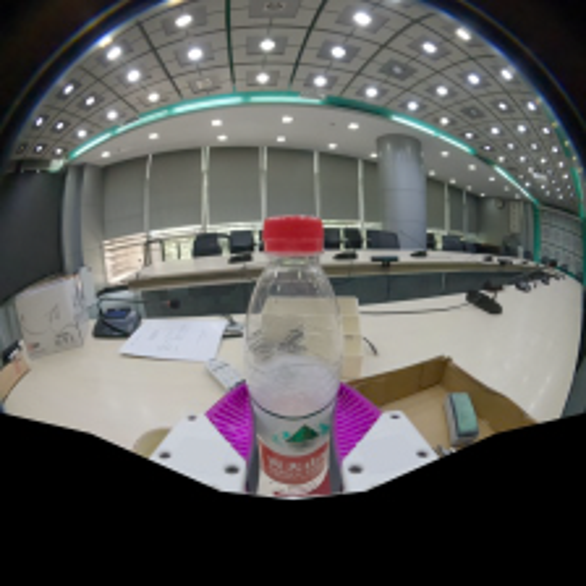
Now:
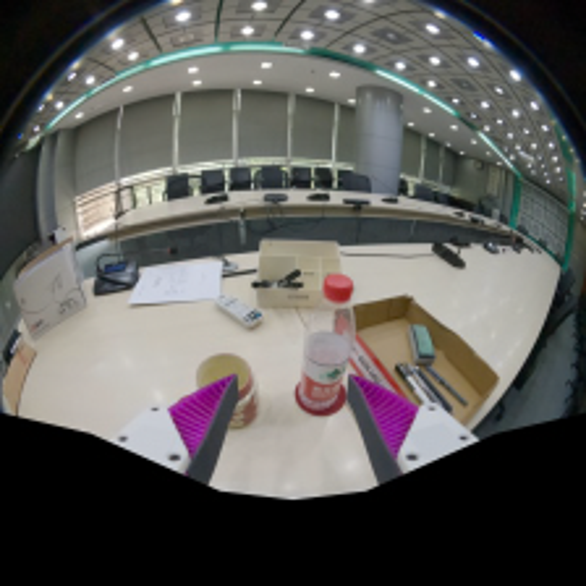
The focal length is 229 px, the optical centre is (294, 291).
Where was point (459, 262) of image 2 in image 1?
[495, 308]
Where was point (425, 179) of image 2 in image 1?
[451, 230]
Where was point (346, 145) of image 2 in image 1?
[372, 203]
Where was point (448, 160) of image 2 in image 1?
[471, 206]
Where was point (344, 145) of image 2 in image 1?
[370, 203]
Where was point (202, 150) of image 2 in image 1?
[232, 210]
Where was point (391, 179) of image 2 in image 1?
[418, 233]
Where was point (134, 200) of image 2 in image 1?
[163, 254]
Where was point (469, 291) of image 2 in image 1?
[510, 338]
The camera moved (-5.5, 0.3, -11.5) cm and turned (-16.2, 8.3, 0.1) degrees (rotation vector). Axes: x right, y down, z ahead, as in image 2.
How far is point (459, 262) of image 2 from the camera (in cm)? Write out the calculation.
Match in image 1: (495, 308)
Lens distortion: too large to triangulate
Estimated depth ≈ 86.2 cm
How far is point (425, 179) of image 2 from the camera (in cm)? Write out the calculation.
Match in image 1: (451, 230)
Lens distortion: too large to triangulate
Estimated depth ≈ 637.5 cm
